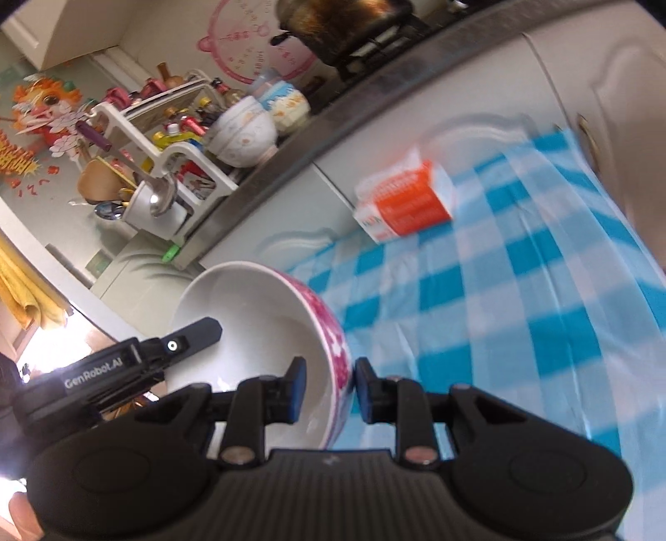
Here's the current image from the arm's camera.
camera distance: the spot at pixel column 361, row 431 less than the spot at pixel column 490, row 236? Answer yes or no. Yes.
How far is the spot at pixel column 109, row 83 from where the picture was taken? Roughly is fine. Approximately 69 cm.
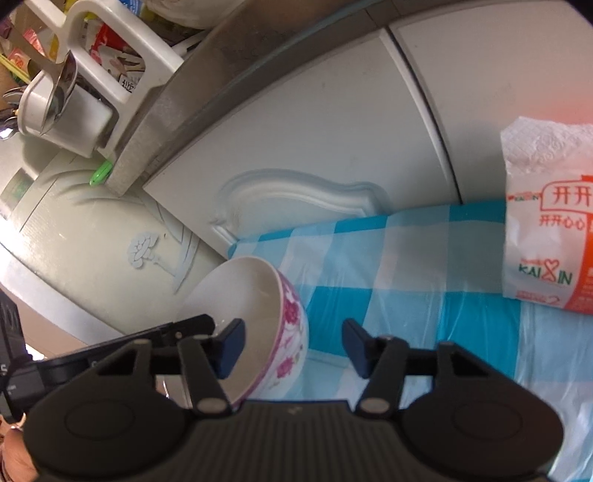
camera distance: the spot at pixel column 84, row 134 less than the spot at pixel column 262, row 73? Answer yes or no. No.
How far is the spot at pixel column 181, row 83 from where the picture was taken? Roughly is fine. Approximately 16 cm.
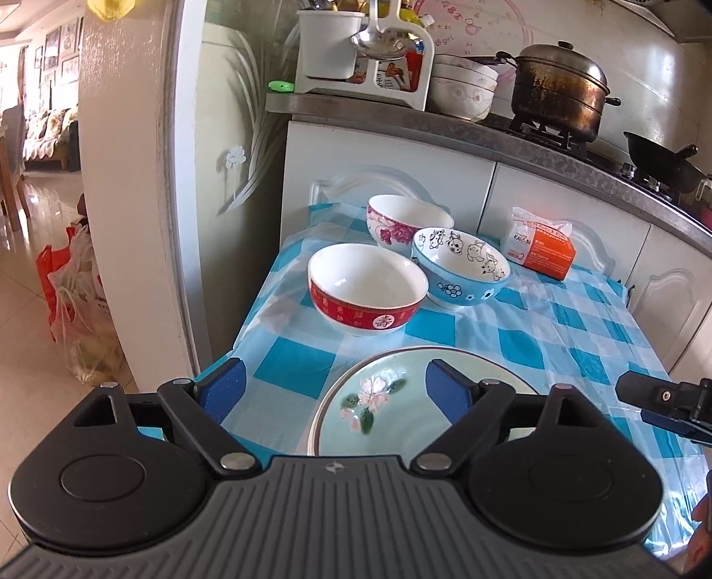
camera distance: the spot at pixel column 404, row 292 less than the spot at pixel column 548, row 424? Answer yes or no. No.
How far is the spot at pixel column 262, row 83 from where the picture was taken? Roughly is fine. Approximately 56 cm.
